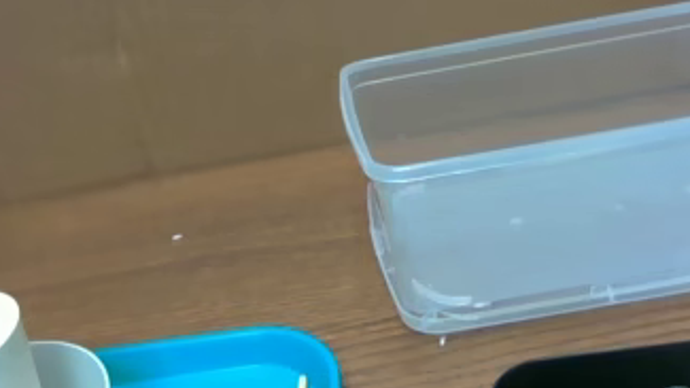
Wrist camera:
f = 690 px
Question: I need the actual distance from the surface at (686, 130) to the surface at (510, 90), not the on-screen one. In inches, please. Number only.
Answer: 6.9

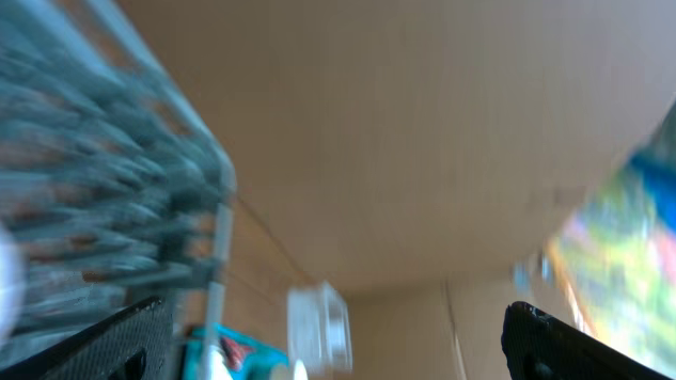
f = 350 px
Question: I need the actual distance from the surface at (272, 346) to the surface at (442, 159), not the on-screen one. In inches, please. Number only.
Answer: 20.8

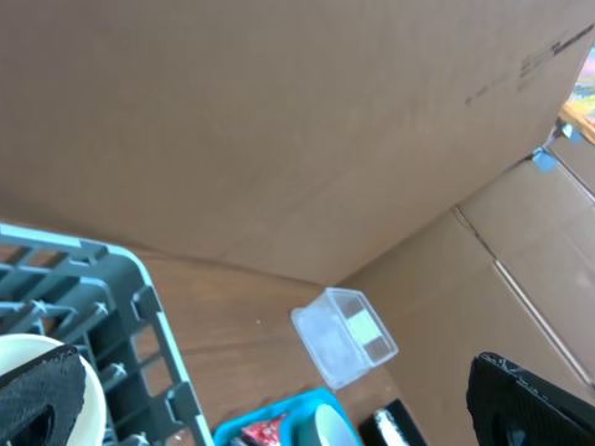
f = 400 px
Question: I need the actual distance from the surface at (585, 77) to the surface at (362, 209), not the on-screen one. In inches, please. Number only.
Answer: 35.8

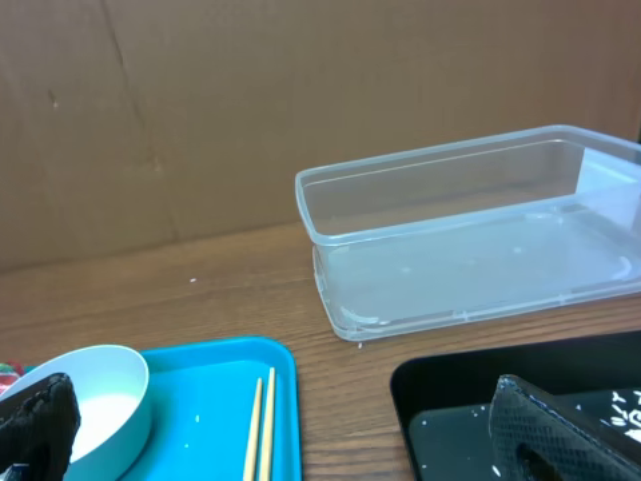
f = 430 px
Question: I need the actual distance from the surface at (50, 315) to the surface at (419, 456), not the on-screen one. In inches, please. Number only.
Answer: 17.4

